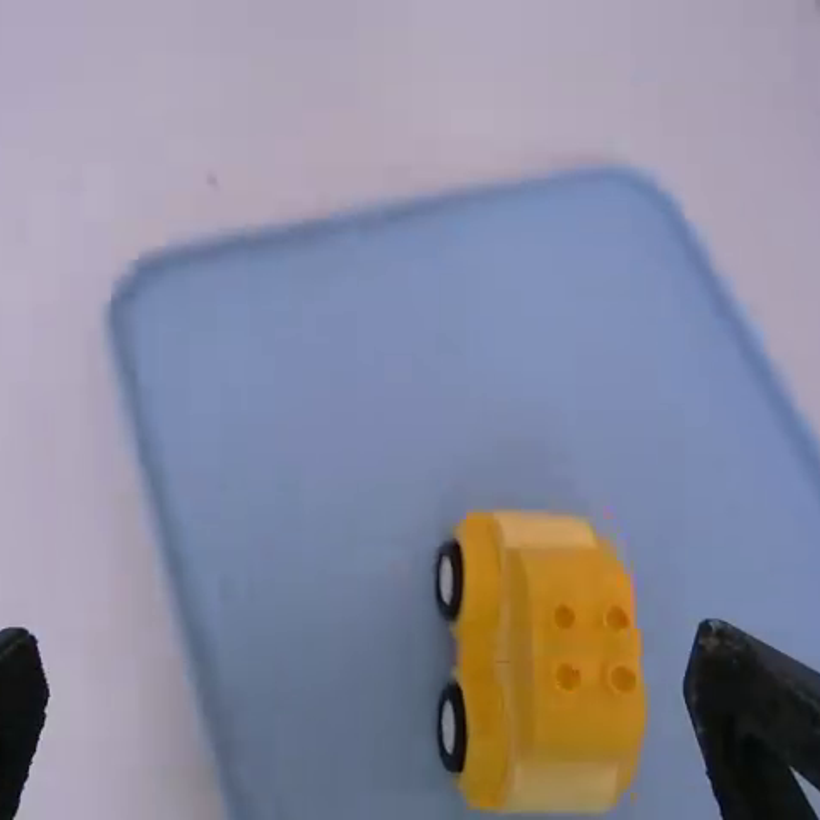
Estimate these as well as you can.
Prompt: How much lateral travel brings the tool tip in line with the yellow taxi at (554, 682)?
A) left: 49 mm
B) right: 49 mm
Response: B

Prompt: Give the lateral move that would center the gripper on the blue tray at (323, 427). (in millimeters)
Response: Left: 15 mm

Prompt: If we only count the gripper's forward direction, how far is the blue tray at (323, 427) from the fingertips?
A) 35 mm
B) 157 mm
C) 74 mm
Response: B

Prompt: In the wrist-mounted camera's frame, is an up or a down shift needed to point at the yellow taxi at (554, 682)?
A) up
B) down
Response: B

